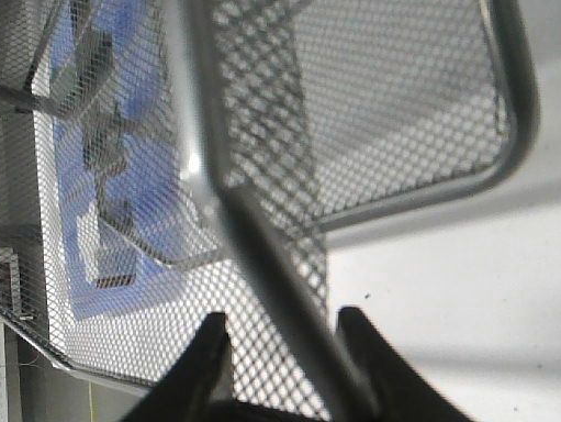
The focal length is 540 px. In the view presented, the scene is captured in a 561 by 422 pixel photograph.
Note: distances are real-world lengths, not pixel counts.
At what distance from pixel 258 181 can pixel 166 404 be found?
0.040m

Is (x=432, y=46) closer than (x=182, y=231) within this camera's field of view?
Yes

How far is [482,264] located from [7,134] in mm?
241

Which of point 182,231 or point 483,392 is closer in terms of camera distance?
point 483,392

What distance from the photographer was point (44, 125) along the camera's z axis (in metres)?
0.290

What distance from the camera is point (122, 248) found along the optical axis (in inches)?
9.67

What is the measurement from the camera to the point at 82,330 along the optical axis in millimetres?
255

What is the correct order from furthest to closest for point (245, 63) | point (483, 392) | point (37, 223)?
point (37, 223) > point (483, 392) > point (245, 63)

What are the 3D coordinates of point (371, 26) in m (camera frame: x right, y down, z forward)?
(0.035, -0.071, 0.208)

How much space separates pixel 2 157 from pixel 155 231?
0.110 m

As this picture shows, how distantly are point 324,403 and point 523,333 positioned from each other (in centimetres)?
11.0

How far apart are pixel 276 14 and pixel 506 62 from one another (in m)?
0.050

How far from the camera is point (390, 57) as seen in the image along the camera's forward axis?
0.202m

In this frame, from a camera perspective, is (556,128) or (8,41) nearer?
(556,128)

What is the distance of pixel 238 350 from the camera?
0.467 ft

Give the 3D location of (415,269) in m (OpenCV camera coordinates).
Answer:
(0.049, 0.021, 0.198)

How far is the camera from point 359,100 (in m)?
0.216

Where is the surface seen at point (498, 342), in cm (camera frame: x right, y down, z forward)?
(6.9, 4.1, 17.1)

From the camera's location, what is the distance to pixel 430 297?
0.631ft

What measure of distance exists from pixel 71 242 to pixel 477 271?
0.196 m

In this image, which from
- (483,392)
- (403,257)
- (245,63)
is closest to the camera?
(245,63)

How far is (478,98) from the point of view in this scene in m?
0.123

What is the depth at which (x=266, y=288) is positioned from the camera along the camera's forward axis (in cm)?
6.6
